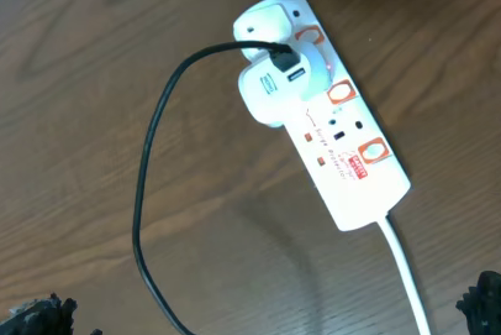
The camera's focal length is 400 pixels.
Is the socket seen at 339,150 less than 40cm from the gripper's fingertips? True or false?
True.

